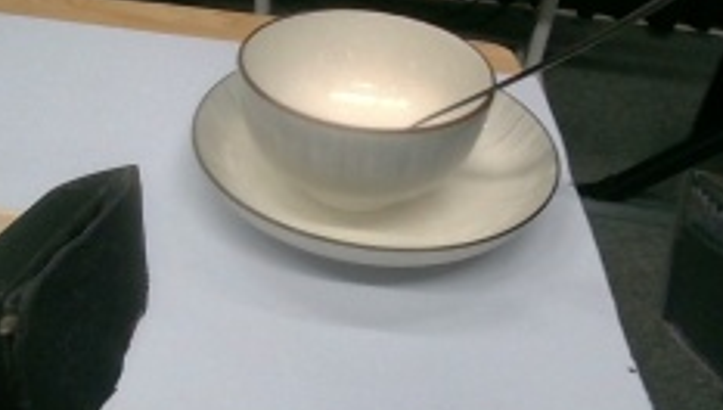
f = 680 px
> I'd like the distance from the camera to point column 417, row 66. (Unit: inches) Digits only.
13
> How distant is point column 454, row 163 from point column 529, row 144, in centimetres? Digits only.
8
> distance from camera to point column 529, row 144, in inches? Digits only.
14
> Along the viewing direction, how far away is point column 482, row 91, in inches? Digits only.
11
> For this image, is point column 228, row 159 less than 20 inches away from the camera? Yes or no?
Yes
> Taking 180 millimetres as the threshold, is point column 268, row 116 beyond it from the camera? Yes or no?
Yes
